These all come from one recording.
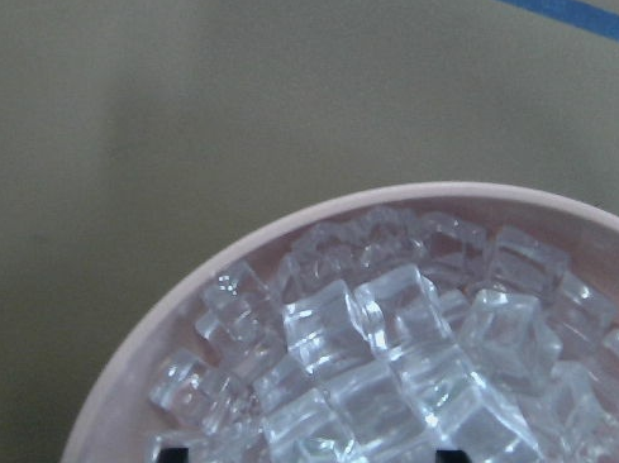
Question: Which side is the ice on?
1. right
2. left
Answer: 1

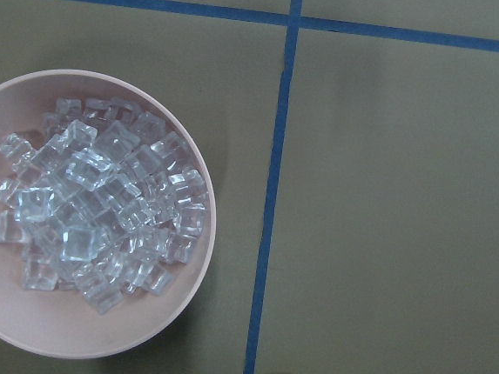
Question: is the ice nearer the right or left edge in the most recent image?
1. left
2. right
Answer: 1

